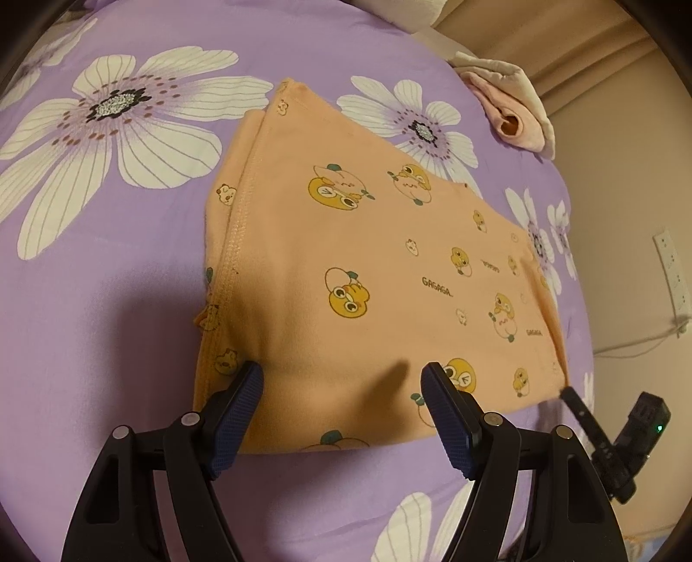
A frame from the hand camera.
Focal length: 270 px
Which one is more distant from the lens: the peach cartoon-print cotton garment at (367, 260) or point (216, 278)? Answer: The peach cartoon-print cotton garment at (367, 260)
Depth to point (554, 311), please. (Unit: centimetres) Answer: 26.3cm
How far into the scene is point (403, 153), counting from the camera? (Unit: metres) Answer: 0.215m
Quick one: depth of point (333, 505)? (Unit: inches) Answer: 4.2in
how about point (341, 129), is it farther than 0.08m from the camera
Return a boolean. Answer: True
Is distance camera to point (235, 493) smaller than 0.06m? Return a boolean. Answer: False
